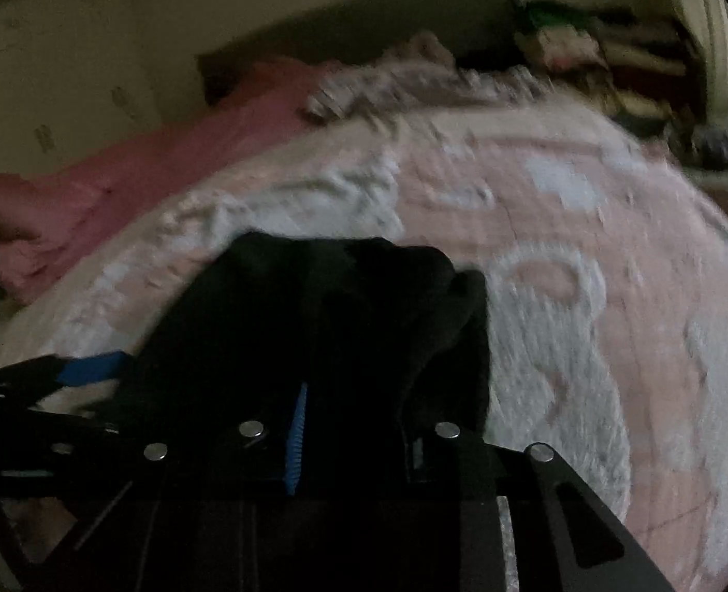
Relative to the camera, is the surface at <485, 225> farther off than the surface at <420, 89>? (Y/N) N
Which is nearer in depth, the surface at <407, 462> or the surface at <105, 130>? the surface at <407, 462>
What is the true 3D distance from the surface at <420, 89> to the surface at <235, 38>? In m, please. 1.78 m
Looking at this photo, what's the depth of the surface at <235, 38>? In m, please. 1.50 m
depth from camera for the surface at <265, 45>
In m, please. 1.46 m
how far away is the surface at <345, 68> from the camera in this shot
In m, please. 1.31 m
Judging from the image, how far is the surface at <345, 68> from the surface at <105, 130>? In m, please. 1.92 m
How distant is the surface at <265, 45> from the surface at <485, 225>? In m, please. 2.04 m
